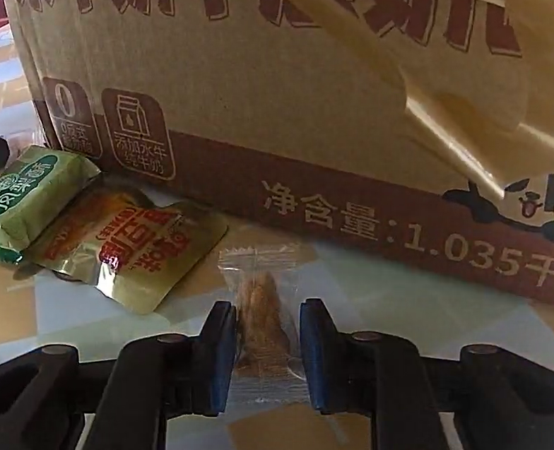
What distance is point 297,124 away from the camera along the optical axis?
6.79 inches

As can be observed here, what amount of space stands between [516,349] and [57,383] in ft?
0.453

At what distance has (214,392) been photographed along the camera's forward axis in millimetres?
98

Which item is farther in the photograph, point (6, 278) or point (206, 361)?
point (6, 278)

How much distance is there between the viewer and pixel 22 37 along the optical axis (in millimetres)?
217

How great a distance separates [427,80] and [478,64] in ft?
0.052

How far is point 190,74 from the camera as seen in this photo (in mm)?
181

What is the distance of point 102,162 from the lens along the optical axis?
243 millimetres

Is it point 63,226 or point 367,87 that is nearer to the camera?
point 367,87

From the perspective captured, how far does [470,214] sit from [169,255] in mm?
112

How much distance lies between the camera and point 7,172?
234mm

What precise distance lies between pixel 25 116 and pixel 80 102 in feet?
0.383

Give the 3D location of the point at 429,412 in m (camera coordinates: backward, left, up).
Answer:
(-0.072, -0.022, -0.028)

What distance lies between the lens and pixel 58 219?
0.226 meters

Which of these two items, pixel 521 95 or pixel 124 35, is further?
pixel 124 35

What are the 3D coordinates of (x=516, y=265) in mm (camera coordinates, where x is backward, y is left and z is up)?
(-162, -80, -14)

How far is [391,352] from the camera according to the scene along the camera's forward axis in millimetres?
93

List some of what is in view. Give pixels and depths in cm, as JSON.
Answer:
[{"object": "brown snack", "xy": [262, 306], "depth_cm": 13.2}, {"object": "large cardboard box", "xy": [340, 73], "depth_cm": 15.2}, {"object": "green packet", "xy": [22, 204], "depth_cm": 21.1}]
